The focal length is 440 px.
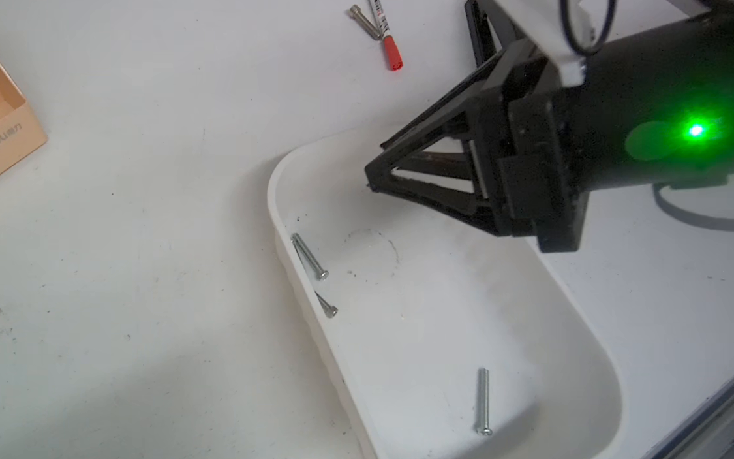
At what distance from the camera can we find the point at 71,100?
0.369 m

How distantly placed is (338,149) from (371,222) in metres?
0.063

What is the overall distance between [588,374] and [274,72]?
357 mm

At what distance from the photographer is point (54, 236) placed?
0.304 metres

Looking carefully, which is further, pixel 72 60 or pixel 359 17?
pixel 359 17

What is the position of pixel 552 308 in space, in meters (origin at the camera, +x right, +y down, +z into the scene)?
(0.122, 0.052, 0.335)

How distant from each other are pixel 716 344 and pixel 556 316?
161 mm

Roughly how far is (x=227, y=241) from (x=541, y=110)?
0.236 meters

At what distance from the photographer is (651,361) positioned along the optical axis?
1.265 ft

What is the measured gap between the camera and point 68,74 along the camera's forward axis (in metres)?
0.383

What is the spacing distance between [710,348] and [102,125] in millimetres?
532

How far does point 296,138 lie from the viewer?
40.8 centimetres

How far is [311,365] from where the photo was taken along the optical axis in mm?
310

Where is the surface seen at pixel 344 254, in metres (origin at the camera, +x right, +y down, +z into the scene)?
(-0.021, 0.019, 0.360)

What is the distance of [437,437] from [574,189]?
0.183 meters

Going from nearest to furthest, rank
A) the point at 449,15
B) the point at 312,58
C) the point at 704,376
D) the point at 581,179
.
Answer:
the point at 581,179 → the point at 704,376 → the point at 312,58 → the point at 449,15

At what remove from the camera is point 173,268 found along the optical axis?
31.8cm

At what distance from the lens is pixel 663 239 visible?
45.0 cm

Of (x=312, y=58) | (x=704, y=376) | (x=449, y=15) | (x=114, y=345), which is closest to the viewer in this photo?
(x=114, y=345)

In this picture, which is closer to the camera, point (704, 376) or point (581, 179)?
point (581, 179)

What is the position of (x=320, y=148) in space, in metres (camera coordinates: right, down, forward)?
(-0.040, -0.061, 0.360)

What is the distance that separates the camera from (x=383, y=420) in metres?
0.305

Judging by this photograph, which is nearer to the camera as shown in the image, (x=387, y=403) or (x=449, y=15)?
(x=387, y=403)
